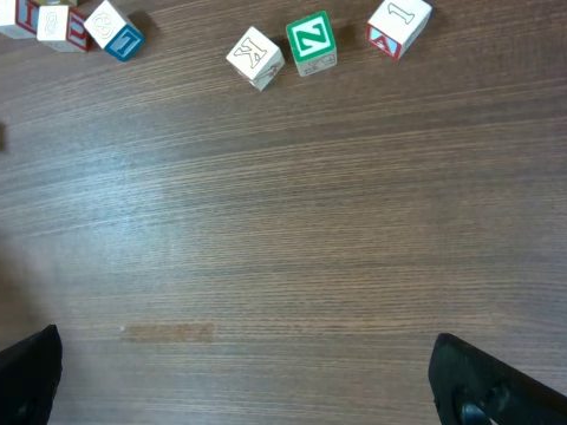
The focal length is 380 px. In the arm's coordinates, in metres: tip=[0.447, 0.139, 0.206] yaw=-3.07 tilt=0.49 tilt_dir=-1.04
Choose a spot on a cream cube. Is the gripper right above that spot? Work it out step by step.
Cream cube: pixel (255, 57)
Going straight down, the gripper lands at: (308, 258)
Error right in the image ≈ -0.036 m
Error up in the image ≈ 0.150 m
Image right, in the arm's axes = (cos(yaw), sin(yaw)) = (cos(-3.07), sin(-3.07)) = (-0.997, -0.072)
Image up, in the arm's axes = (-sin(yaw), cos(yaw)) = (0.072, -0.997)
Move = error right · image right + error up · image up = -0.036 · (-0.997, -0.072) + 0.150 · (0.072, -0.997) = (0.047, -0.147) m
Target = tip + move = (0.447, 0.139) + (0.047, -0.147) = (0.494, -0.008) m
Length of the move = √(0.047² + (-0.147)²) = 0.154 m
Lined up (within 0.02 m)? 0.154 ≥ 0.02, so no
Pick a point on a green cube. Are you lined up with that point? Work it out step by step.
Green cube: pixel (311, 31)
Going straight down, the gripper lands at: (308, 258)
Error right in the image ≈ 0.004 m
Error up in the image ≈ 0.164 m
Image right, in the arm's axes = (cos(yaw), sin(yaw)) = (cos(-3.07), sin(-3.07)) = (-0.997, -0.072)
Image up, in the arm's axes = (-sin(yaw), cos(yaw)) = (0.072, -0.997)
Move = error right · image right + error up · image up = 0.004 · (-0.997, -0.072) + 0.164 · (0.072, -0.997) = (0.008, -0.164) m
Target = tip + move = (0.447, 0.139) + (0.008, -0.164) = (0.455, -0.025) m
Length of the move = √(0.008² + (-0.164)²) = 0.164 m
Lined up (within 0.02 m)? 0.164 ≥ 0.02, so no
